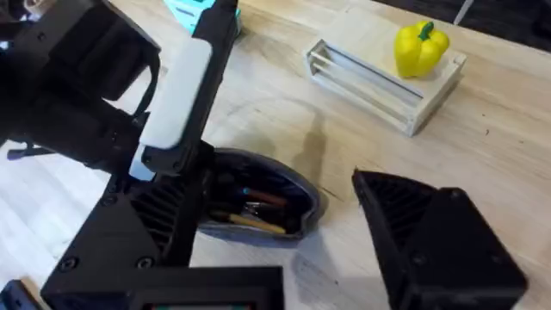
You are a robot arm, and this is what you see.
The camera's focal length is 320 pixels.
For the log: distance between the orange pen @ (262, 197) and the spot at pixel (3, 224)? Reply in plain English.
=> Somewhere around 508 millimeters.
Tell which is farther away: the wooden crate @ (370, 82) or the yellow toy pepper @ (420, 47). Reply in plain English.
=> The wooden crate is deeper.
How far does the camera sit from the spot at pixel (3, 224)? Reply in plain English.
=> Looks like 568 millimeters.
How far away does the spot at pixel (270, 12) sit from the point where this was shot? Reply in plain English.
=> About 581 millimeters.
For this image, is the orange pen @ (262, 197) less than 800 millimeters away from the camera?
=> yes
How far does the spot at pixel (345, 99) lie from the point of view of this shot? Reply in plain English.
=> It's roughly 476 millimeters from the lens.
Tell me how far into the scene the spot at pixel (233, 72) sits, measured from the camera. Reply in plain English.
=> The camera is 551 millimeters from the spot at pixel (233, 72).
